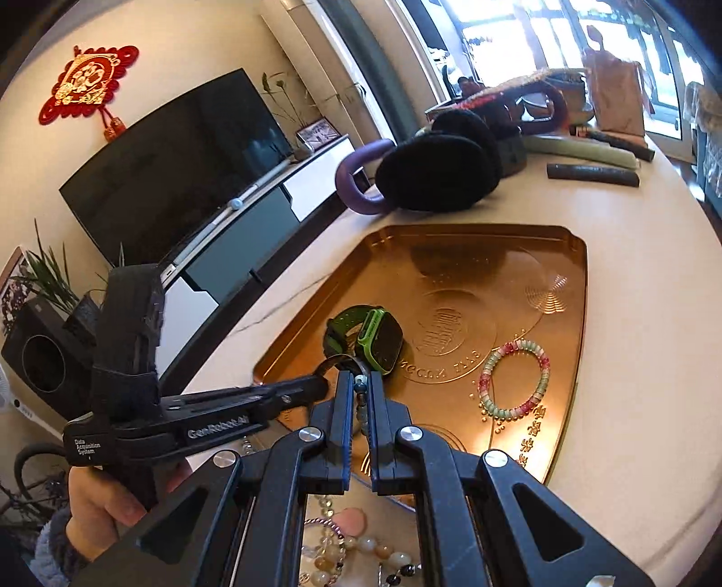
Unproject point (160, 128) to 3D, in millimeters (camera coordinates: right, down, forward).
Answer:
(-893, -802, 807)

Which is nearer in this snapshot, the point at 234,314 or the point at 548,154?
the point at 548,154

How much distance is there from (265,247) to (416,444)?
4.135 ft

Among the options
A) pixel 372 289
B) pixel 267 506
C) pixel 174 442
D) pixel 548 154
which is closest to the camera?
pixel 267 506

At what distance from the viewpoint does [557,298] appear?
17.6 cm

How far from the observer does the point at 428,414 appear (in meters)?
0.169

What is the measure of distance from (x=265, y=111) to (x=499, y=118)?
1330 millimetres

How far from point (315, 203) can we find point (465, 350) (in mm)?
1327

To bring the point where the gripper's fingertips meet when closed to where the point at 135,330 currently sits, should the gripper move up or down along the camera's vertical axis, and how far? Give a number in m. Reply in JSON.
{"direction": "up", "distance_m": 0.026}

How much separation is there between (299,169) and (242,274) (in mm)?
586

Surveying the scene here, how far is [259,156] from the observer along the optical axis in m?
1.208

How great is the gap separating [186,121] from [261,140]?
1.388ft

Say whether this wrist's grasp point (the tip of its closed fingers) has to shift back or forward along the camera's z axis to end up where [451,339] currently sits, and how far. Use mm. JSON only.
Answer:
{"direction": "forward", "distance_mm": 72}

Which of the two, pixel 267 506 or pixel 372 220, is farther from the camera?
pixel 372 220

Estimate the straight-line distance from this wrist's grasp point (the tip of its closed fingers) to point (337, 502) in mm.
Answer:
94

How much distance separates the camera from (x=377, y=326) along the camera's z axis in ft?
0.630

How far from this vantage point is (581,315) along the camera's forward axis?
15.6 cm

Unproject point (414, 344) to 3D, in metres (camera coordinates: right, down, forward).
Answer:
(0.043, 0.029, 0.214)

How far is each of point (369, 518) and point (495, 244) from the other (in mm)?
256

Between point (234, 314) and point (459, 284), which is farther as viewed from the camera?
point (234, 314)

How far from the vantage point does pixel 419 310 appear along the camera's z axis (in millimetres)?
237

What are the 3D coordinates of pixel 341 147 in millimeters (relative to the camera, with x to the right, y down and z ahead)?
(-101, -900, 1386)

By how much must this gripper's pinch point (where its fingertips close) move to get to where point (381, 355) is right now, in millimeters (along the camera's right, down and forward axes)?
(14, -3, 63)

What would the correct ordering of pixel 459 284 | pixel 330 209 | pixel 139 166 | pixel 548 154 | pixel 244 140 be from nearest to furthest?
pixel 459 284 < pixel 548 154 < pixel 139 166 < pixel 244 140 < pixel 330 209

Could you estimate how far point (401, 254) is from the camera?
0.306m

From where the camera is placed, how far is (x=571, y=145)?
0.950 feet

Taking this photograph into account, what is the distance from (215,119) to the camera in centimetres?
98.1
